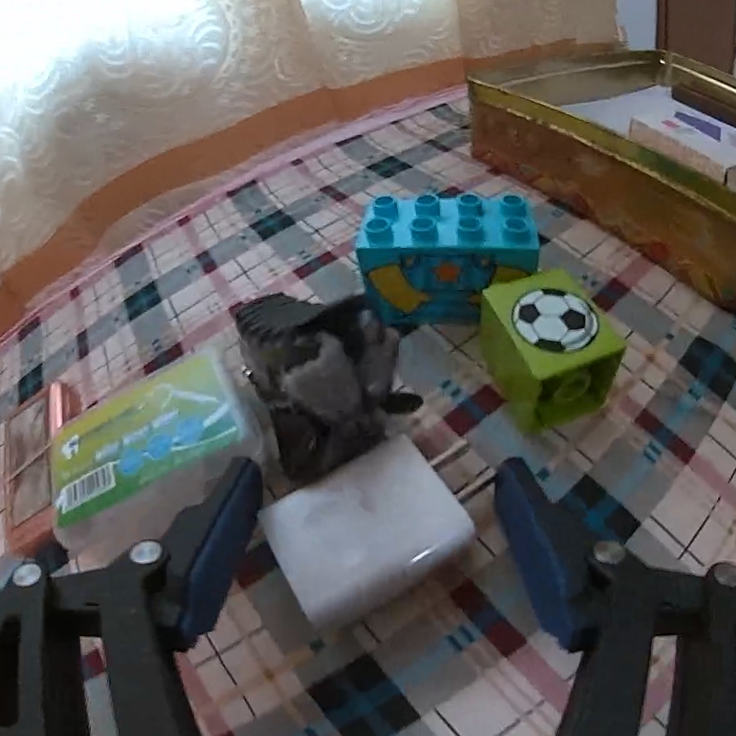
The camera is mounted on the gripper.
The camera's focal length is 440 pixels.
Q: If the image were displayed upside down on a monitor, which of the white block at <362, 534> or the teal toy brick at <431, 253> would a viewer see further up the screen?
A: the white block
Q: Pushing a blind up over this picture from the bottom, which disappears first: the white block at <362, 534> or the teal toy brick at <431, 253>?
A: the white block
